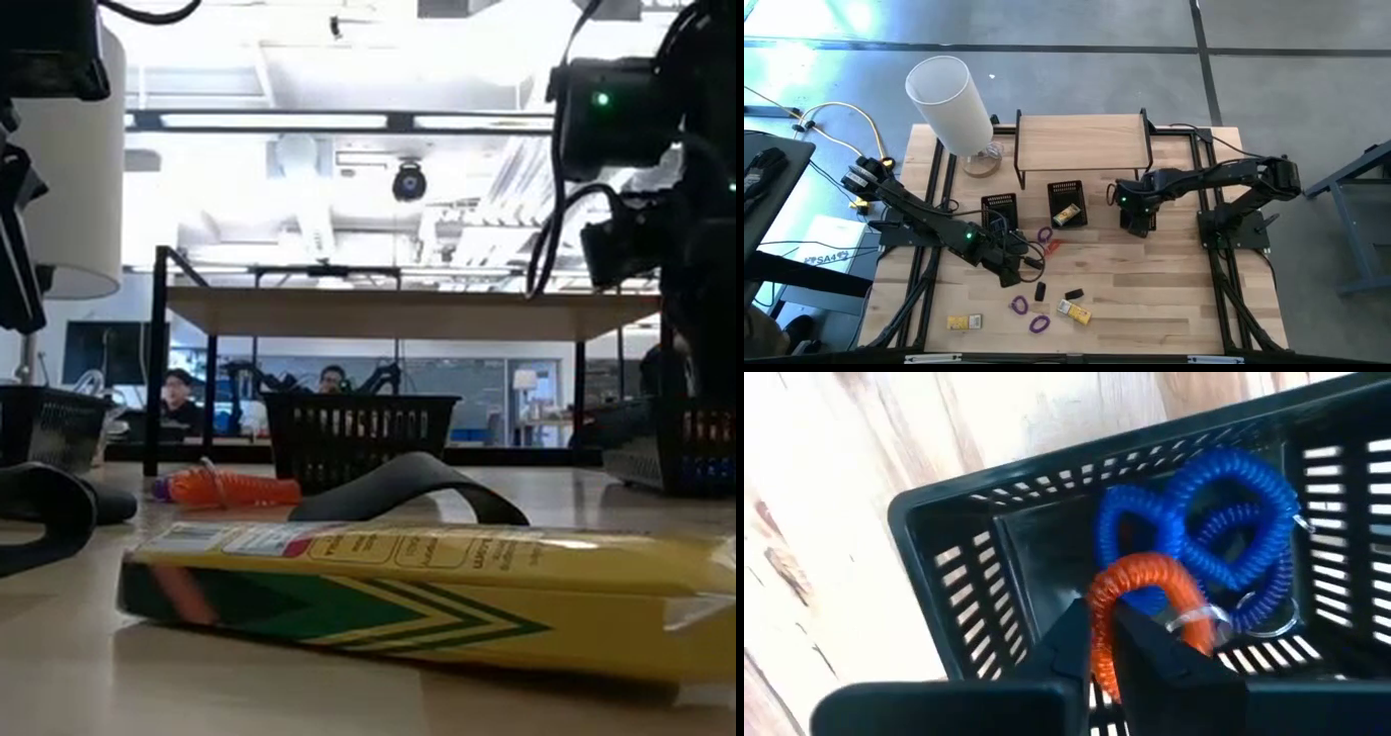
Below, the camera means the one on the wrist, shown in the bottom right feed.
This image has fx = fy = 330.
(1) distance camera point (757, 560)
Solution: 15.0 cm
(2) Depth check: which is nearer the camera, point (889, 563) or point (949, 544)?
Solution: Point (949, 544)
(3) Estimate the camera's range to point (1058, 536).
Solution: 14.5 cm
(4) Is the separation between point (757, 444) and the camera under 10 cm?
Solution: No
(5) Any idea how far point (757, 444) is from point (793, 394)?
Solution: 2.7 cm
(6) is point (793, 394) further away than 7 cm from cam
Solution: Yes
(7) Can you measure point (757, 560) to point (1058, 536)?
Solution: 14.0 cm
